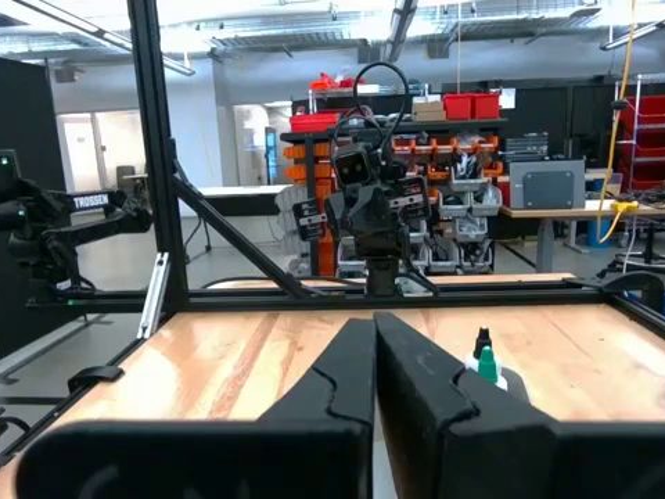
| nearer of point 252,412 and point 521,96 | Point 252,412. |
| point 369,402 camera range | 0.06 meters. |
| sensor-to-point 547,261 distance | 2.47 meters. |
